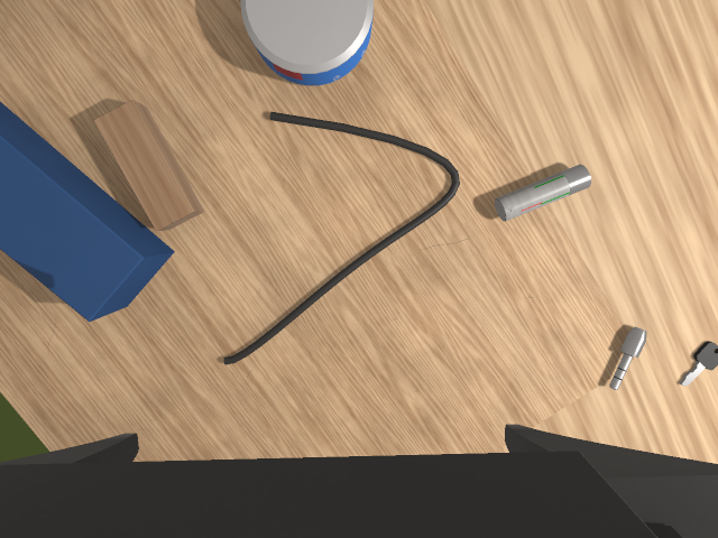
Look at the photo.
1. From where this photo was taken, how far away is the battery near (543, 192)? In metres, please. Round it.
0.30 metres
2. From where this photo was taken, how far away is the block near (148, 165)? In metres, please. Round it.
0.29 metres
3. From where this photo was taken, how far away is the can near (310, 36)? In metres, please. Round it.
0.27 metres
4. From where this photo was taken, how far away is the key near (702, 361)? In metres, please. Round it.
0.34 metres
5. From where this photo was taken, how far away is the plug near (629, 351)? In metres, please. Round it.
0.32 metres
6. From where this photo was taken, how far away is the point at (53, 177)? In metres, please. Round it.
0.27 metres
